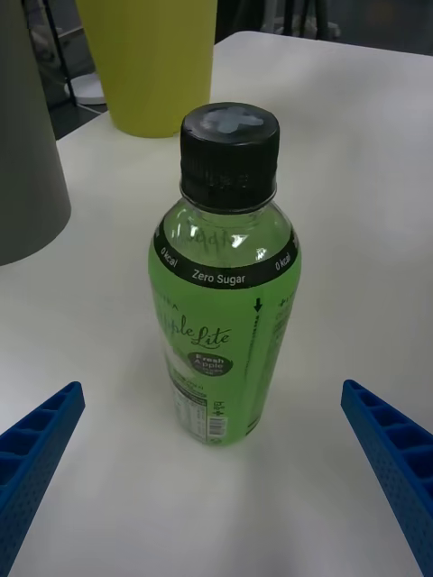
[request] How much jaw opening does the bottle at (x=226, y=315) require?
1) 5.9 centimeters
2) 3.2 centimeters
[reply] 1)
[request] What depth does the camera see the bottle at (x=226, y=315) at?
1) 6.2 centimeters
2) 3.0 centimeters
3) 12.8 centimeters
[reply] 3)
